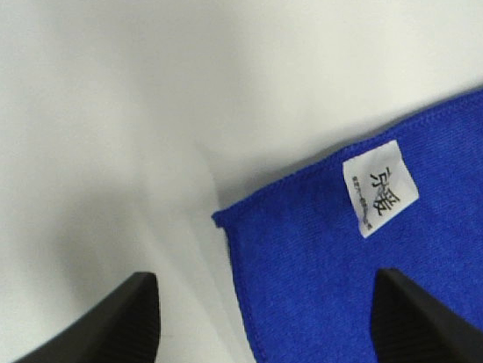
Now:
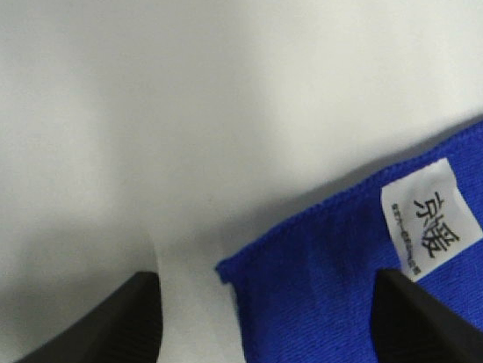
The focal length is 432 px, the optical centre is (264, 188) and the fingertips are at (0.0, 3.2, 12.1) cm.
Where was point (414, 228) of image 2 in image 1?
[370, 195]
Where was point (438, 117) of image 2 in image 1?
[390, 107]
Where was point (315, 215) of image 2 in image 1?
[290, 183]
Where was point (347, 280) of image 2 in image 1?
[317, 237]
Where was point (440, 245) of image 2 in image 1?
[386, 205]
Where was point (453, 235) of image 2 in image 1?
[395, 197]
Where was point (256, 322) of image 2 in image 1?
[245, 266]
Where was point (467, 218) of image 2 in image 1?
[410, 186]
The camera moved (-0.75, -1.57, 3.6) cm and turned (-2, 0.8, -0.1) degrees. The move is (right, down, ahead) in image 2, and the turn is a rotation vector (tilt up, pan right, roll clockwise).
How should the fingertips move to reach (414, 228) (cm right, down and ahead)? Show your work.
Match in image 1: (370, 195)
Lens distortion: small
Corrected for the turn = (370, 195) rotated by (2, -0.8, 0.1) degrees = (364, 180)
Parallax in x = 364 - 414 = -50 px
Pixels from centre = 364 - 264 = 100 px
Depth = (focal length × move right - pixels from centre × move ahead) / parallax = (432 × (-0.75) - 100 × 3.6) / (-50) = (-324 - 360) / (-50) = -684 / (-50) = 13.7 cm
Right of the camera = (x - centre x) × depth / focal length = (414 - 264) × 13.7 / 432 = 4.8 cm
Down from the camera = (y - centre y) × depth / focal length = (228 - 188) × 13.7 / 432 = 1.3 cm
From the fingertips = (right, down, depth) - fingertips = (4.8, 1.3, 13.7) - (0.0, 3.2, 12.1) = (4.8, -1.9, 1.6) cm
Between the fingers? no
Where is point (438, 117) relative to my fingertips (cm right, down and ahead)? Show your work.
Match in image 1: (390, 107)
Lens distortion: small
Corrected for the turn = (390, 107) rotated by (2, -0.8, 0.1) degrees = (385, 92)
Parallax in x = 385 - 438 = -53 px
Pixels from centre = 385 - 264 = 121 px
Depth = (focal length × move right - pixels from centre × move ahead) / parallax = (432 × (-0.75) - 121 × 3.6) / (-53) = (-324 - 435.6) / (-53) = -759.6 / (-53) = 14.3 cm
Right of the camera = (x - centre x) × depth / focal length = (438 - 264) × 14.3 / 432 = 5.8 cm
Down from the camera = (y - centre y) × depth / focal length = (117 - 188) × 14.3 / 432 = -2.4 cm
From the fingertips = (right, down, depth) - fingertips = (5.8, -2.4, 14.3) - (0.0, 3.2, 12.1) = (5.8, -5.6, 2.2) cm
Between the fingers? no
